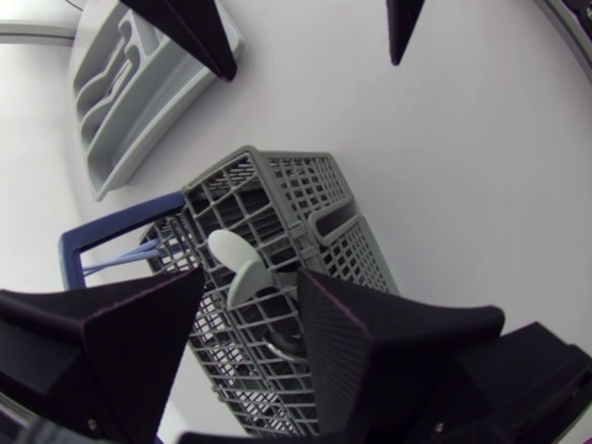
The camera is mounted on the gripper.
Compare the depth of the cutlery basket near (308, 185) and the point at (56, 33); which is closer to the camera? cutlery basket near (308, 185)
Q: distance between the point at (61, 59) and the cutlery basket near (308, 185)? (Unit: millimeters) 1185
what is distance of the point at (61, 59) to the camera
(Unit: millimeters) 655
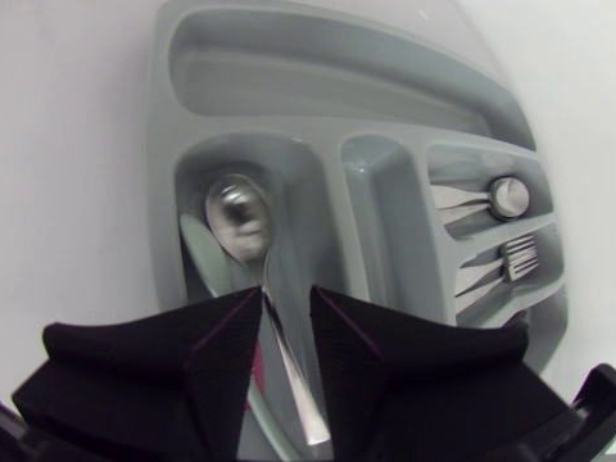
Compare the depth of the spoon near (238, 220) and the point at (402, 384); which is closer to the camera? point at (402, 384)
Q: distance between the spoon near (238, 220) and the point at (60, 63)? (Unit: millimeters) 144
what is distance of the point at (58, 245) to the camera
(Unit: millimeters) 94
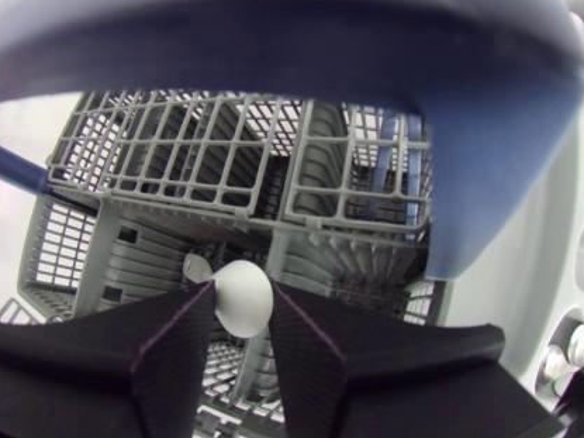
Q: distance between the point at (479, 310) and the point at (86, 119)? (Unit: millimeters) 280
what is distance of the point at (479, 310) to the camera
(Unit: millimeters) 179
